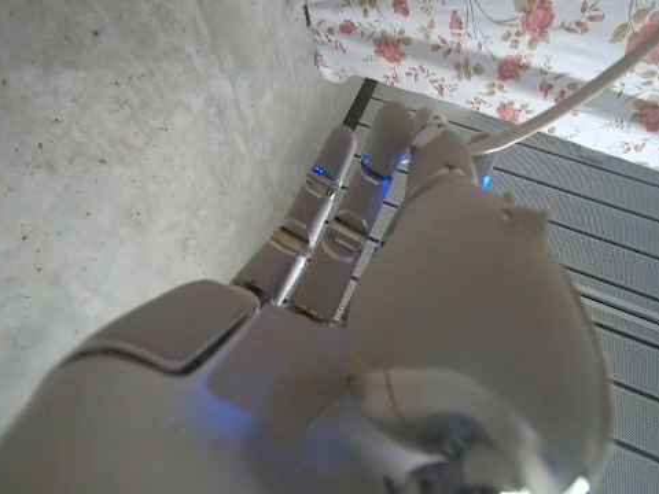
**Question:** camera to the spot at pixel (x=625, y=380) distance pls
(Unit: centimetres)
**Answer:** Somewhere near 107.1 cm.

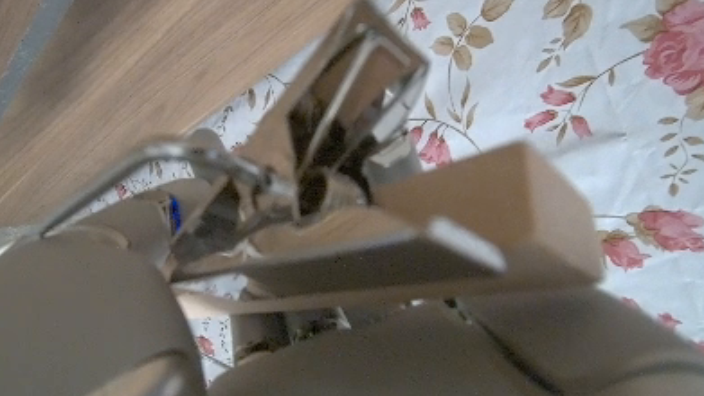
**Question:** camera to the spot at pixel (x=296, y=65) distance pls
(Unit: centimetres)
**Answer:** Somewhere near 49.8 cm.

